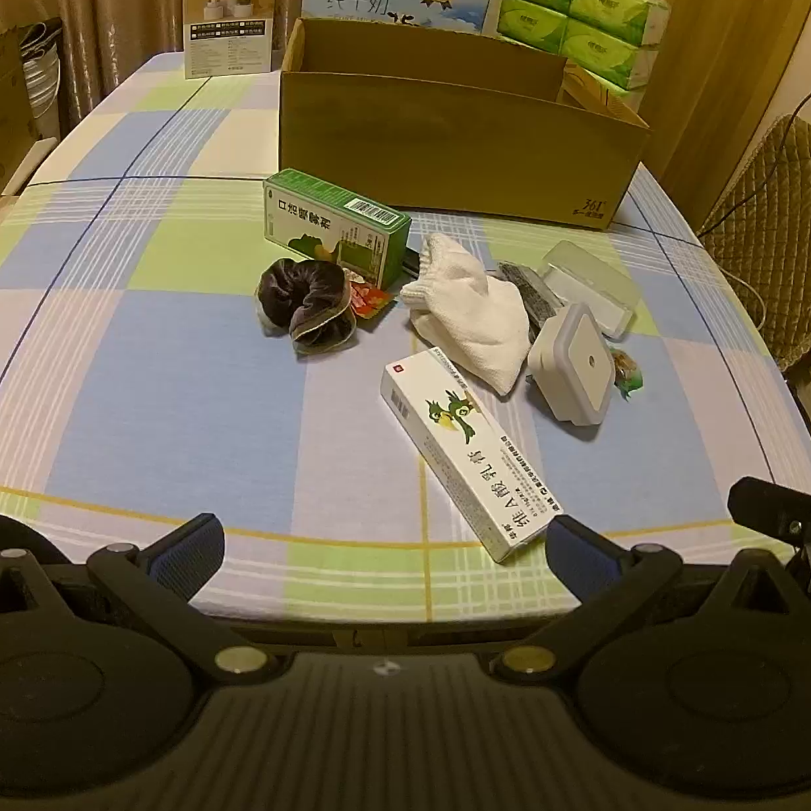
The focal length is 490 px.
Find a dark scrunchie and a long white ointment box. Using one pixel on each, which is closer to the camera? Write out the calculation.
Dark scrunchie: pixel (307, 304), depth ≈ 29.2 cm
Long white ointment box: pixel (465, 449), depth ≈ 25.9 cm
Comparison: 25.9 < 29.2
Answer: long white ointment box
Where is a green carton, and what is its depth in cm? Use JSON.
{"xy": [337, 225], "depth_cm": 33.3}
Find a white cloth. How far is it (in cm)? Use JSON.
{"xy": [472, 310], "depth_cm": 30.7}
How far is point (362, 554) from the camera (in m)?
0.246
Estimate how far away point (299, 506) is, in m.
0.256
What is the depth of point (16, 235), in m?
0.354
